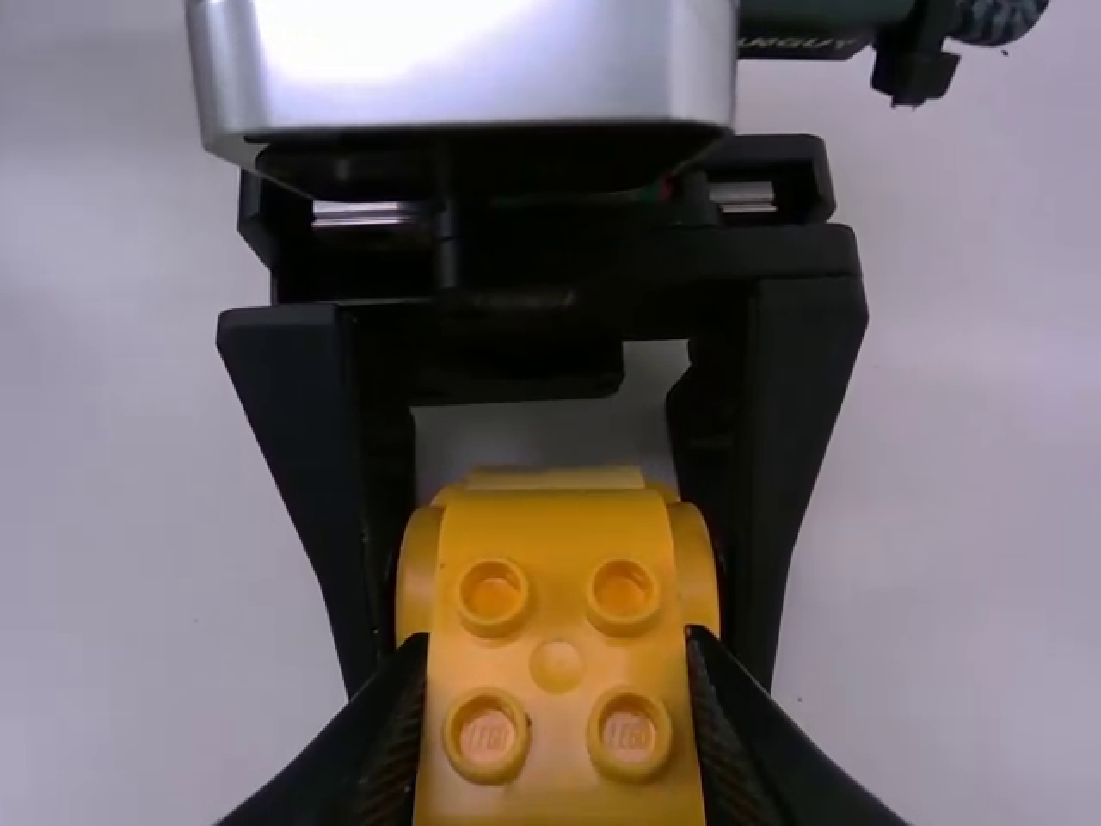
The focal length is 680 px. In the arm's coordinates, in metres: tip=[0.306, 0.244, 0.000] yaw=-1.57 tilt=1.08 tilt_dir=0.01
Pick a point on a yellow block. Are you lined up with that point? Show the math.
Yellow block: at (556, 592)
Spot straight below the gripper: (557, 668)
Gap right in the image ≈ 0.000 m
Gap up in the image ≈ 0.006 m
Image right, in the arm's axes = (cos(yaw), sin(yaw)) = (cos(-1.57), sin(-1.57)) = (0.001, -1.000)
Image up, in the arm's axes = (-sin(yaw), cos(yaw)) = (1.000, 0.001)
Move = gap right × image right + gap up × image up = 0.000 × (0.001, -1.000) + 0.006 × (1.000, 0.001) = (0.006, 0.000) m
New position = tip + move = (0.306, 0.244) + (0.006, 0.000) = (0.312, 0.244) m
Distance to move = √(0.006² + 0.000²) = 0.006 m
Lined up (within 0.02 m)? 0.006 < 0.02, so yes
